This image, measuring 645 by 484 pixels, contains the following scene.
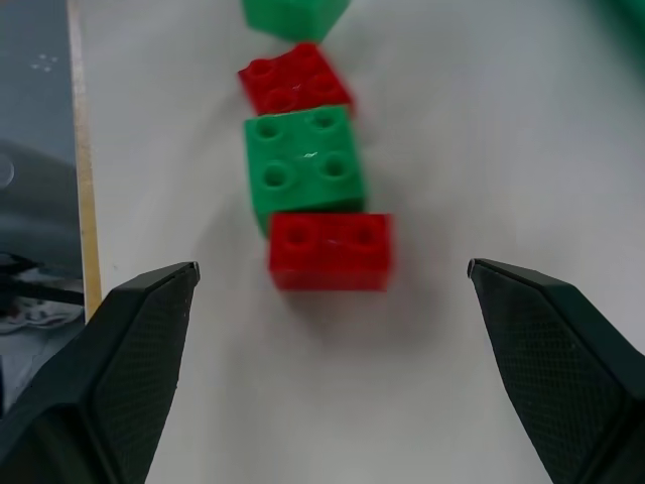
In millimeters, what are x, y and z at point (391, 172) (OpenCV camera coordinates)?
(26, -23, 137)

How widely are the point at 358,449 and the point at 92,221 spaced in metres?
0.109

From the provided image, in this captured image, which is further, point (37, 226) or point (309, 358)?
point (37, 226)

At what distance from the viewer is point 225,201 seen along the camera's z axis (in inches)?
5.39

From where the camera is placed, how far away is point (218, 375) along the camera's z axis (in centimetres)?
11.0

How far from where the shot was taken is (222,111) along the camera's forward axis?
15.2 cm

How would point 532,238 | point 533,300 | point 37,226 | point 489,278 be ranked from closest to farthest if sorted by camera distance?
point 533,300
point 489,278
point 532,238
point 37,226

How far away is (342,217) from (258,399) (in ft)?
0.180

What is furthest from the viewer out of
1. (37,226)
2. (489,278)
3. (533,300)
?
(37,226)

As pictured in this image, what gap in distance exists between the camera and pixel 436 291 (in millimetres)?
120

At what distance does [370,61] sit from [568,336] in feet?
0.417

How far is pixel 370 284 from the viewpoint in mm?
116

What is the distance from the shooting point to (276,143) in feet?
0.380

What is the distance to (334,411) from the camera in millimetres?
109

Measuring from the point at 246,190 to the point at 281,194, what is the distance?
32 millimetres

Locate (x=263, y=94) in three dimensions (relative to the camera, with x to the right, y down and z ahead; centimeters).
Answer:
(-1.8, -5.0, 13.6)

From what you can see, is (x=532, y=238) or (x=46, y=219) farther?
(x=46, y=219)

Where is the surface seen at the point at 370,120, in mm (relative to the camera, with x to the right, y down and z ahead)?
(19, -44, 145)

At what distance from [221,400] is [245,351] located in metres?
0.015

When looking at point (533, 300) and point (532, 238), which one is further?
point (532, 238)

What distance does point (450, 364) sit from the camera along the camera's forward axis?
111mm

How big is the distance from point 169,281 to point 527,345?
2.89 inches

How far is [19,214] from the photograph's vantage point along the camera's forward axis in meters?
0.300
